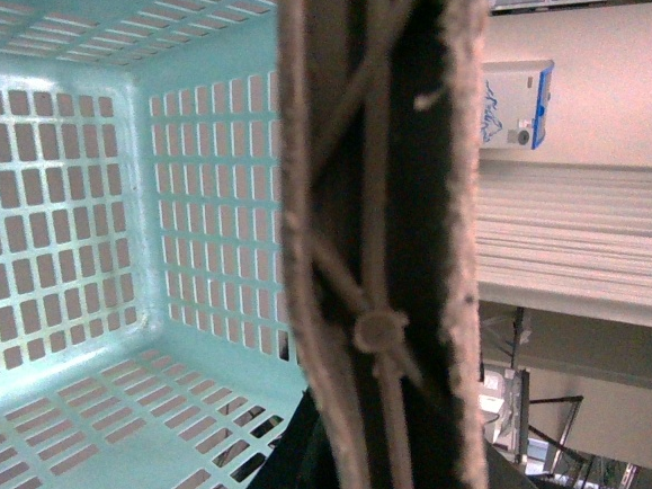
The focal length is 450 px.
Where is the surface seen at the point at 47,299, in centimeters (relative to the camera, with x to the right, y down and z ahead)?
(-18.4, 3.6, 29.3)

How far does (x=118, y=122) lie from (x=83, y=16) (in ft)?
0.338

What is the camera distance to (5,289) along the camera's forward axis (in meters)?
0.271

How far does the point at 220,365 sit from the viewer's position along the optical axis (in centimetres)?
32.6

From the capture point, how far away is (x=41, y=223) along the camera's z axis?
11.12 inches

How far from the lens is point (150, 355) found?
0.348 meters

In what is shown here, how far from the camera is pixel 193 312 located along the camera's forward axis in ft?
1.102

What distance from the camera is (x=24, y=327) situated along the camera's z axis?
284 mm

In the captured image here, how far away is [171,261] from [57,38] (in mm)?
161

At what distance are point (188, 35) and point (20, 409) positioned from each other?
25.4 centimetres

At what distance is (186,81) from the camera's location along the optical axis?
0.927 ft

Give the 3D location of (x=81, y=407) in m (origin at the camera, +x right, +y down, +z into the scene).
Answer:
(-0.160, 0.106, 0.289)

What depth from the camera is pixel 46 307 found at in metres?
0.294

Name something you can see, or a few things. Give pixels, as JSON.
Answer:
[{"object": "brown handle", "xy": [378, 199]}]

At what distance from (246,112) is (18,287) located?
0.592 ft
